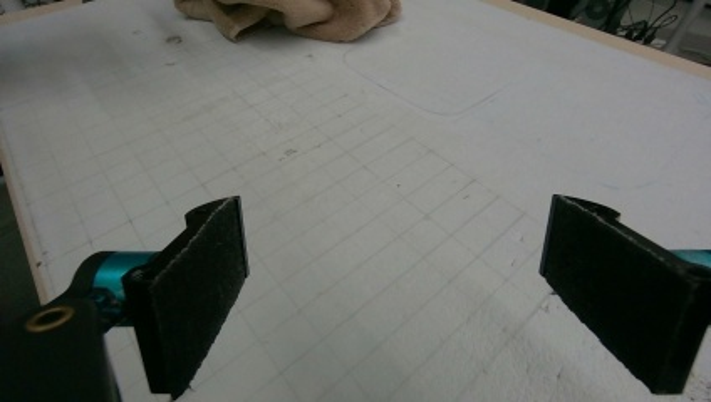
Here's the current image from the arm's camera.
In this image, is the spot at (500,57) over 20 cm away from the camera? Yes.
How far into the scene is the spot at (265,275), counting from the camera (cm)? Somewhere near 19.8 cm.
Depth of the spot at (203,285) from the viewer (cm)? The spot at (203,285) sits about 7.6 cm away.
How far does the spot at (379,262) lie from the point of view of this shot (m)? It's roughly 0.202 m from the lens.
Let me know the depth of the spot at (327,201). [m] The spot at (327,201) sits about 0.232 m away.
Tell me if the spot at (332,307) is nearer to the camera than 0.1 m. No.
